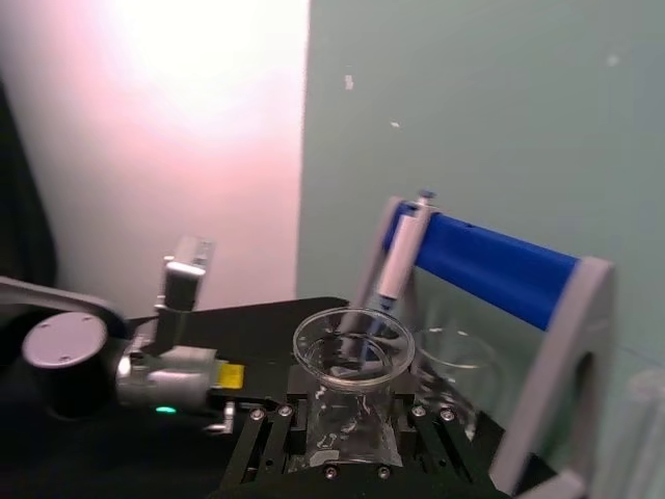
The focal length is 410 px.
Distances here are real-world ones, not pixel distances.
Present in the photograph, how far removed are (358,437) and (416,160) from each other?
0.569 meters

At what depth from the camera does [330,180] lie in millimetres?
939

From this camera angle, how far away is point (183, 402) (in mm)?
349

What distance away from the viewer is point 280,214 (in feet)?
3.611

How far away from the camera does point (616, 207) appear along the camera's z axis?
0.394 metres

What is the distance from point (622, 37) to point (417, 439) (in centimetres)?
43.1

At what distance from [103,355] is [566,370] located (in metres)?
0.388

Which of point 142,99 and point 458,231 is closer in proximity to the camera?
point 458,231

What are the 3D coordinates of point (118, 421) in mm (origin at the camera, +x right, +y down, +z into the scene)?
(-253, 206, 486)

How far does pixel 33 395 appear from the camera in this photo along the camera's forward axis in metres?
0.515

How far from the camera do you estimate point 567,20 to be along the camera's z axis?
42.6cm

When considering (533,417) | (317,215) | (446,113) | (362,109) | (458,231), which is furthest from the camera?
(317,215)

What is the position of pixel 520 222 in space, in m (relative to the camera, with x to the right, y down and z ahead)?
(0.230, -0.032, 0.494)

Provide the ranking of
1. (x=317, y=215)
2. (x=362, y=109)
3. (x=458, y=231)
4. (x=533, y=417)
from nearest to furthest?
(x=533, y=417) < (x=458, y=231) < (x=362, y=109) < (x=317, y=215)

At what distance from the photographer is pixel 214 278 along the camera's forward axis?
109.3cm

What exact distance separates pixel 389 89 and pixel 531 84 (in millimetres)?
291

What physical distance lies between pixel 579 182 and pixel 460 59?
0.816 feet

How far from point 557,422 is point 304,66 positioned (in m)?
0.900

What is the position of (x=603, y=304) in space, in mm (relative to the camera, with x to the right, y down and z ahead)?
(224, 45, 333)

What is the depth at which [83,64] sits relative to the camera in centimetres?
83.8

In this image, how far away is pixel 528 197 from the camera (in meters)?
0.481

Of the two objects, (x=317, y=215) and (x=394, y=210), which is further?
(x=317, y=215)
